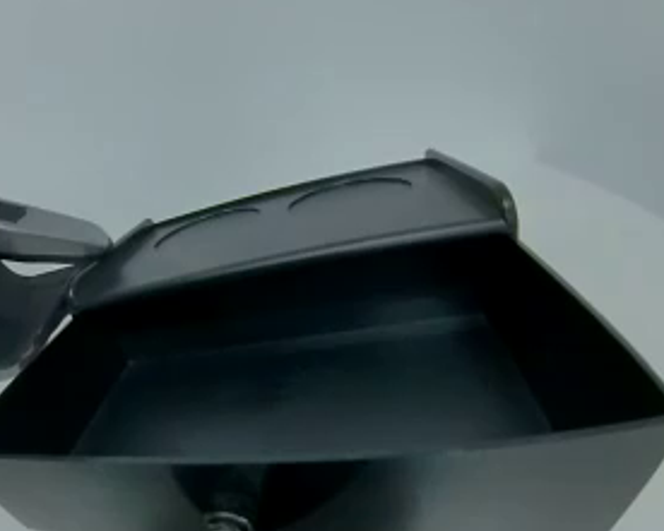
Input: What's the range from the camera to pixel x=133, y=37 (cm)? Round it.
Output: 39
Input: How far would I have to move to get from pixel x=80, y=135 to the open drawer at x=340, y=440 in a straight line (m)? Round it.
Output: 0.51
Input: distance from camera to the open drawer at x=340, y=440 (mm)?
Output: 143
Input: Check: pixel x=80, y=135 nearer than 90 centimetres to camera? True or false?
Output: True
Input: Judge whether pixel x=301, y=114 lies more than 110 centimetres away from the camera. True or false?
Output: False
